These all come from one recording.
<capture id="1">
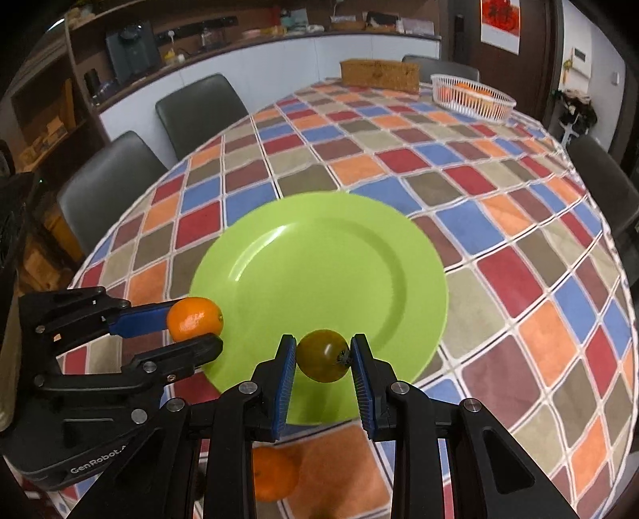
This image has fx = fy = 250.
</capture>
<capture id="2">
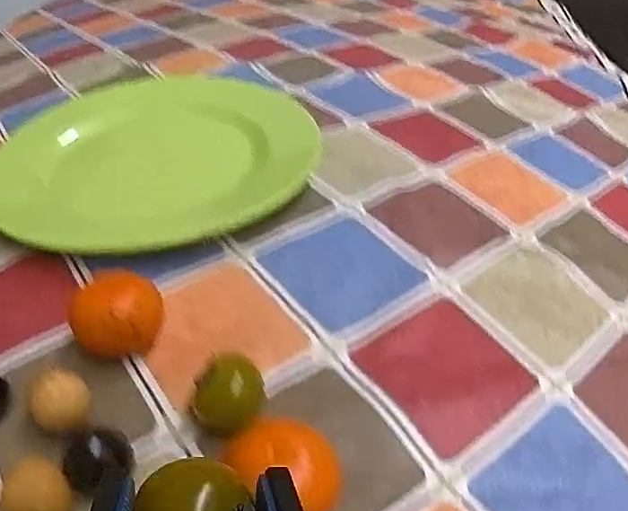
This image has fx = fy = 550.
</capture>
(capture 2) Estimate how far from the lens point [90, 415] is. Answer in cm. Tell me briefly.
20.2 centimetres.
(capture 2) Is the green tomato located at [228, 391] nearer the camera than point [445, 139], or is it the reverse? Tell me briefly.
The green tomato located at [228, 391].
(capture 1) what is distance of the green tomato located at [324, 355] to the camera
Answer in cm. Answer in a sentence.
I'd say 11.4 centimetres.
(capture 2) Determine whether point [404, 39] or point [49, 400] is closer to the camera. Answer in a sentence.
The nearer one is point [49, 400].
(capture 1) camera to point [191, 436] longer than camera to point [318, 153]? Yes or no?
No
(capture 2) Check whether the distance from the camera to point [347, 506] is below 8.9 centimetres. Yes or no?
No
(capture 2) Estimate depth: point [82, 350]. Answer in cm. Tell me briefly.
Depth: 22.8 centimetres.
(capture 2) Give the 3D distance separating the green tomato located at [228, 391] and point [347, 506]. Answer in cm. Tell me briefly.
Just about 6.0 centimetres.
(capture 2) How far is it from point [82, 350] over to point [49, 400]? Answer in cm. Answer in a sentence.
I get 4.7 centimetres.
